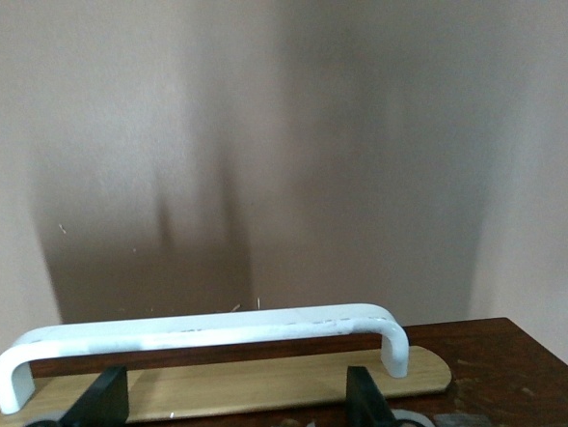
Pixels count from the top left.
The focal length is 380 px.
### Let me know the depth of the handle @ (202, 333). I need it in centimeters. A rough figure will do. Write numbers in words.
Fifteen centimetres.

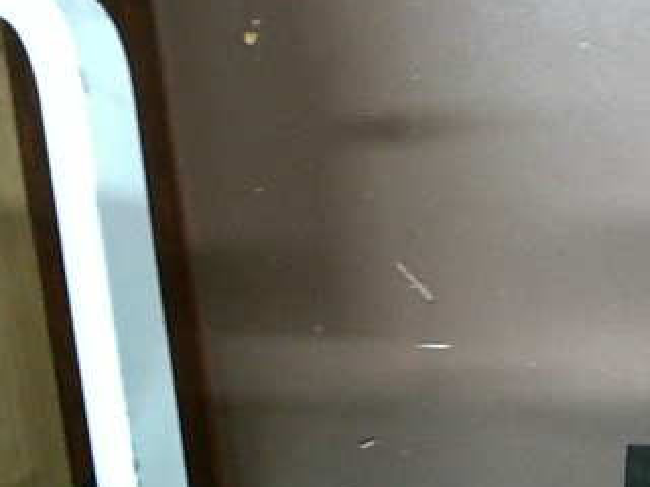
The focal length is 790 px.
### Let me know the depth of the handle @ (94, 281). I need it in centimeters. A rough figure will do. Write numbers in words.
Twelve centimetres.

